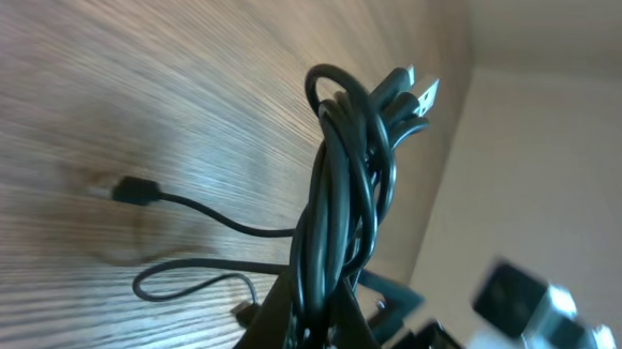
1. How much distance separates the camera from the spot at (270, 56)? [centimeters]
24.8 cm from the camera.
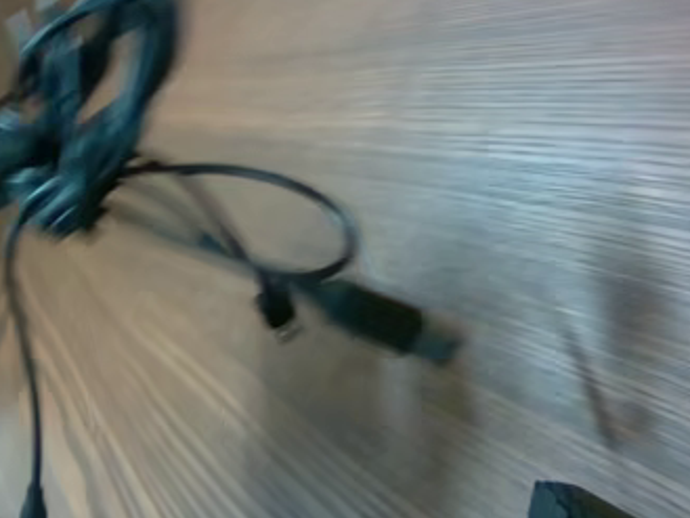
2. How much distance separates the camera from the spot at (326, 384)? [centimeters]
29.0 cm from the camera.
